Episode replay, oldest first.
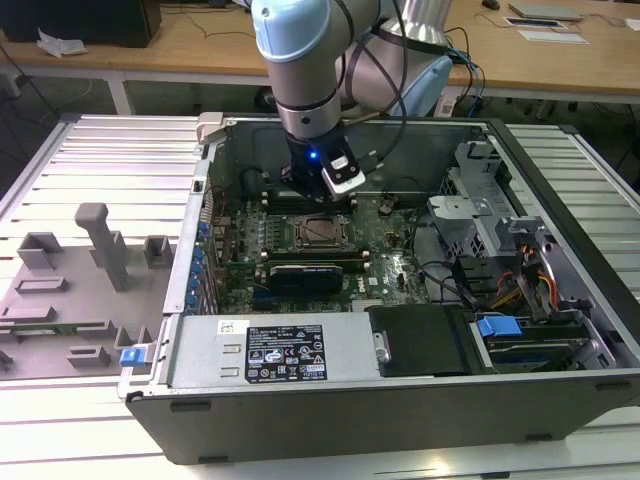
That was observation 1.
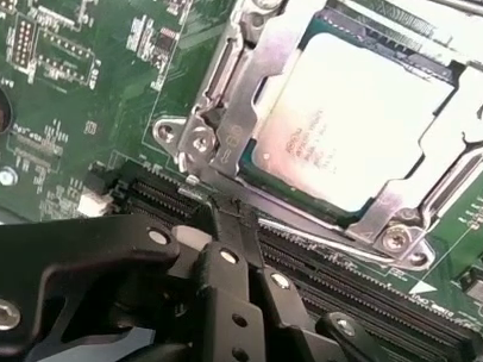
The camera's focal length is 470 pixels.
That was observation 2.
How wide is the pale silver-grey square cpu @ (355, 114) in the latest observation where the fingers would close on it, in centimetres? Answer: 4.4
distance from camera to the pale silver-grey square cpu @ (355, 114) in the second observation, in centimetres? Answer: 13.1
